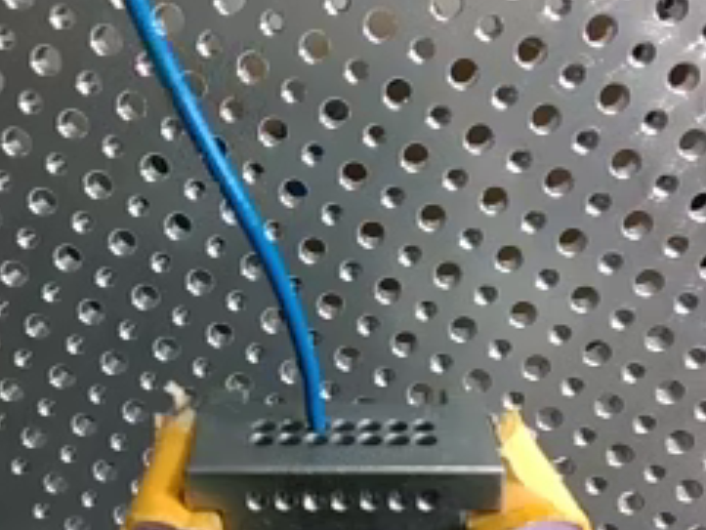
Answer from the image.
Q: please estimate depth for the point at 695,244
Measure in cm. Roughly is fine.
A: 28cm
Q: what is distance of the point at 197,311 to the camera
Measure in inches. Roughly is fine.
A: 12in
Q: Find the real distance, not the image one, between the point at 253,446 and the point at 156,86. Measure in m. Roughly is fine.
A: 0.18m
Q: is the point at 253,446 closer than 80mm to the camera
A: no
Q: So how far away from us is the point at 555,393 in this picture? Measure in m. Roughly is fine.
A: 0.30m
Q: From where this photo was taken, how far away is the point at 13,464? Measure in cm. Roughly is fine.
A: 32cm
